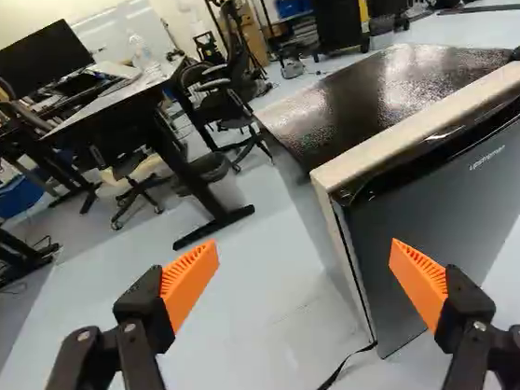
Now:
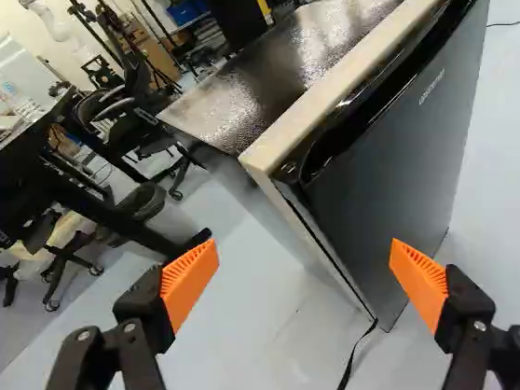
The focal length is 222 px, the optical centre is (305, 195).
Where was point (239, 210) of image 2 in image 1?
[283, 199]
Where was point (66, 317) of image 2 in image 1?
[122, 240]
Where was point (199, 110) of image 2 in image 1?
[288, 119]
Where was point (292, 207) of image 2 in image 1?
[337, 222]
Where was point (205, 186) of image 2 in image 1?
[262, 168]
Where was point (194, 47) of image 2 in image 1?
[288, 40]
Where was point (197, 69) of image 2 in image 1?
[285, 61]
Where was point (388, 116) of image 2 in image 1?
[436, 174]
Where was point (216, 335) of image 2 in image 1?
[233, 298]
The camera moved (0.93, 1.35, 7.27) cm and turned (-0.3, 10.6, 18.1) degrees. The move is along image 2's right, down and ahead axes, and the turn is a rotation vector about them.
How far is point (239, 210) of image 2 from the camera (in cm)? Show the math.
Same point in image 1: (283, 199)
Lens distortion: small
Corrected for the turn = (283, 199) rotated by (0.3, -10.6, -18.1) degrees = (243, 211)
Disparity in x = 243 - 239 = 4 px, too small to triangulate
Depth: about 137.4 cm
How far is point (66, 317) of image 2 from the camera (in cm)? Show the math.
Same point in image 1: (122, 240)
Lens distortion: too large to triangulate
Depth: about 136.3 cm
